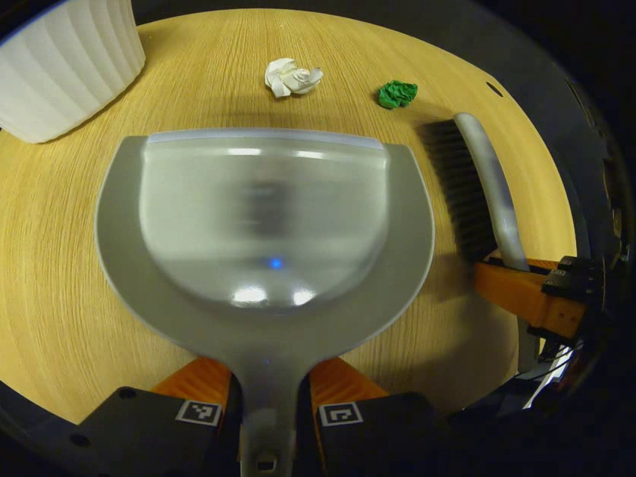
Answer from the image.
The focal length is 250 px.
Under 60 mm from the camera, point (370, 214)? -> no
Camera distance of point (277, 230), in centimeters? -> 13.9 cm
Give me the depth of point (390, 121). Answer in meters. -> 0.185 m
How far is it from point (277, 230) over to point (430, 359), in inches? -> 6.4 in
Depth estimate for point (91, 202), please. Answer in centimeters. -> 11.0 cm
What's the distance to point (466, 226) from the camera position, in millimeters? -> 178 mm
